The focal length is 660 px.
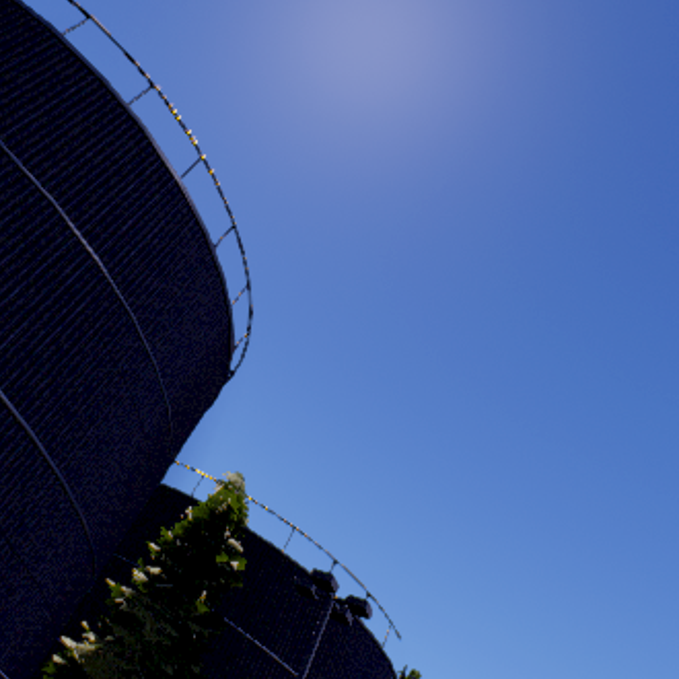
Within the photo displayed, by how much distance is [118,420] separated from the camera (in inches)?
557

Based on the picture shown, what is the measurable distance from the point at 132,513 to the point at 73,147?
914 cm

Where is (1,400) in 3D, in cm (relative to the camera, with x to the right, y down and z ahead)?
(-595, 101, 1138)

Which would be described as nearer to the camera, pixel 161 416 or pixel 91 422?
pixel 91 422

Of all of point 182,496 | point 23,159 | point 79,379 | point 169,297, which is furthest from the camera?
point 182,496

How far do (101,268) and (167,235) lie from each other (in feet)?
6.78

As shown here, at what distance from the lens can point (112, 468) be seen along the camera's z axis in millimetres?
14455

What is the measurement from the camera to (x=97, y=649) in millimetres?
17754

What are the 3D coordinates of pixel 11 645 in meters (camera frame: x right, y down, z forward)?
(-6.24, 5.58, 13.14)

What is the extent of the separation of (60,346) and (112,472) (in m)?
3.42

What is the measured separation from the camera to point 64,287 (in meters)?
12.3

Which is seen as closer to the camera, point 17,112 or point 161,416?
point 17,112

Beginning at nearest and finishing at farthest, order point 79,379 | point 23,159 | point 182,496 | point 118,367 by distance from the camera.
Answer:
point 23,159 → point 79,379 → point 118,367 → point 182,496

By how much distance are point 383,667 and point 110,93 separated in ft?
82.0

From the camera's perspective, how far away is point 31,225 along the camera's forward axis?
11804 millimetres

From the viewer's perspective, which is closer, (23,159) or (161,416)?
(23,159)

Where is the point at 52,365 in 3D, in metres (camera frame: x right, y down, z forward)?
(-5.45, 0.44, 12.25)

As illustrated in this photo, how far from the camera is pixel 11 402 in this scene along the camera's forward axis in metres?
11.6

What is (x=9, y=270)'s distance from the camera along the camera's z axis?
11438 millimetres

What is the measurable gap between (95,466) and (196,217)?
19.4ft

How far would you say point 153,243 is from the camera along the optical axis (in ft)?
46.8

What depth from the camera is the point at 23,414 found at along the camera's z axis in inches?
465

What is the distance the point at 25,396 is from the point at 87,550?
4512 millimetres
